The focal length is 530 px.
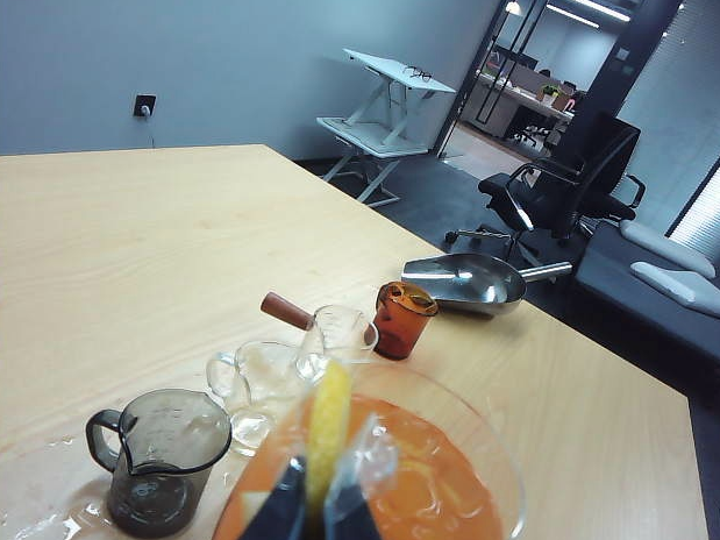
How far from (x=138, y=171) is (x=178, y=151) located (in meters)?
0.119

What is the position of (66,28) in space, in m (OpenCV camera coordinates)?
(-0.927, -0.765, 1.692)

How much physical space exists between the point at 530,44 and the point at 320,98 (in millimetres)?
2896

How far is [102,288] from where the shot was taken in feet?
1.516

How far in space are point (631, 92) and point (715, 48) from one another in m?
0.583

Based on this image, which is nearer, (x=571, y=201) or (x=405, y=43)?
(x=571, y=201)

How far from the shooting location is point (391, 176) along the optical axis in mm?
3849

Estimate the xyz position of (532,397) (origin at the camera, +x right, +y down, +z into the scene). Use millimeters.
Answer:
(187, 138, 571)

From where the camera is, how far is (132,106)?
2.046 metres

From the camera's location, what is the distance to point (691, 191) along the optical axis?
12.625 feet

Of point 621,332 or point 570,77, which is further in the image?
point 570,77

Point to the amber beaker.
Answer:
[404, 319]

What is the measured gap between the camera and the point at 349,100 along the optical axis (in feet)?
10.651

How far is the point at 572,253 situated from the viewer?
11.303 ft

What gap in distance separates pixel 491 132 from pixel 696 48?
1.965 m

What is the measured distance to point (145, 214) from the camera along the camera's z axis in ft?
1.957

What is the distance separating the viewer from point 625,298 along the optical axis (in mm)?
2506
